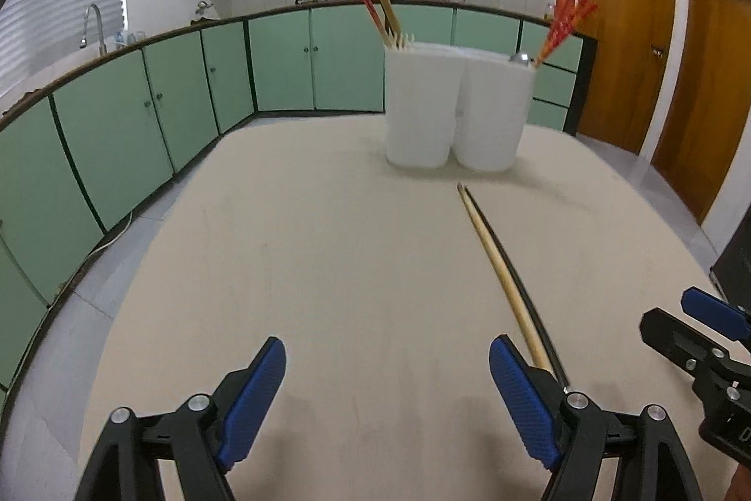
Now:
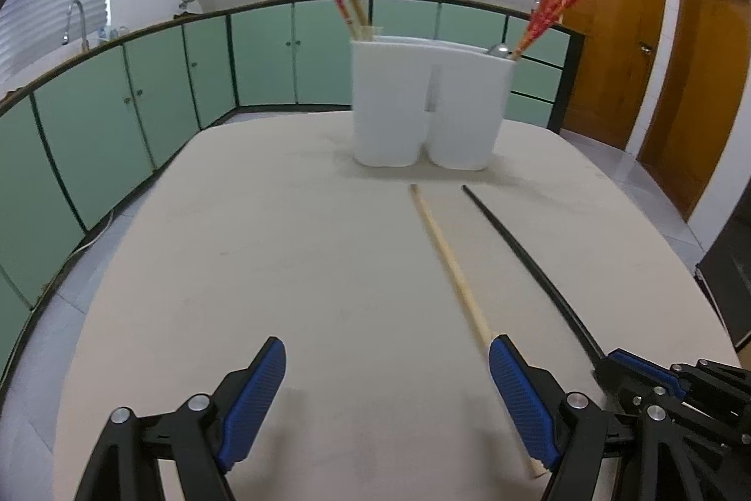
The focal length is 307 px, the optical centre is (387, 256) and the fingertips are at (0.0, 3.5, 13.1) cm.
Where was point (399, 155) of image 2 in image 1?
[429, 157]
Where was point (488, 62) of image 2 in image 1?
[513, 70]
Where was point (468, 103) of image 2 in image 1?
[494, 109]
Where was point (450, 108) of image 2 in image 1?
[477, 113]
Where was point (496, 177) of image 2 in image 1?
[519, 178]
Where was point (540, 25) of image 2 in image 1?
[560, 33]
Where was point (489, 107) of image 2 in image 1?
[514, 112]
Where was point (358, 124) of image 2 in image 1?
[391, 127]
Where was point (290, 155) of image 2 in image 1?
[325, 156]
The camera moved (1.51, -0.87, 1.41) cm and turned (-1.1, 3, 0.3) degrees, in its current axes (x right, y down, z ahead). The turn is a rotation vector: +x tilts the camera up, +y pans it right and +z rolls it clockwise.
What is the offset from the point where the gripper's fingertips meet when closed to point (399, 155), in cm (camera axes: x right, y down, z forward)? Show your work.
Same point in image 1: (429, 157)
Lens distortion: too large to triangulate
Estimated depth ≈ 28.1 cm
Right of the camera ≈ 1.1 cm
Down from the camera ≈ -9.5 cm
From the fingertips = (right, down, depth) − fingertips = (1.1, -9.5, 28.1) − (0.0, 3.5, 13.1) = (1.1, -13.0, 15.0) cm
Between the fingers? no
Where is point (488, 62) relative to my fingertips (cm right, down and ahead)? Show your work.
Same point in image 1: (513, 70)
Lens distortion: too large to triangulate
Estimated depth ≈ 20.8 cm
Right of the camera ≈ 8.4 cm
Down from the camera ≈ -16.1 cm
From the fingertips = (right, down, depth) − fingertips = (8.4, -16.1, 20.8) − (0.0, 3.5, 13.1) = (8.4, -19.6, 7.7) cm
Between the fingers? no
